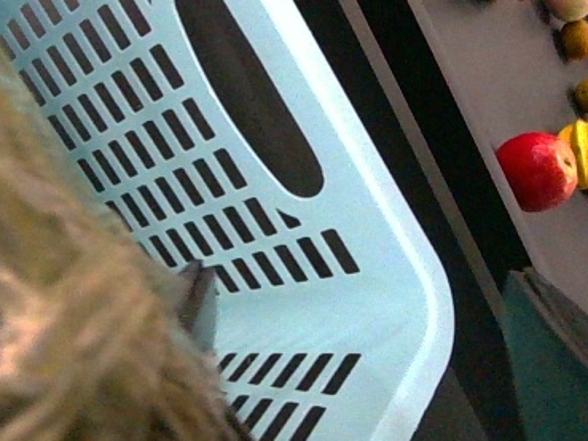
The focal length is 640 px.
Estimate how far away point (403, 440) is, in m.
0.245
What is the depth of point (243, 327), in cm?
33.9
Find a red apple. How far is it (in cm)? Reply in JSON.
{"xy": [539, 161], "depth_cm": 74.4}
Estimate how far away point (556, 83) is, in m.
1.003
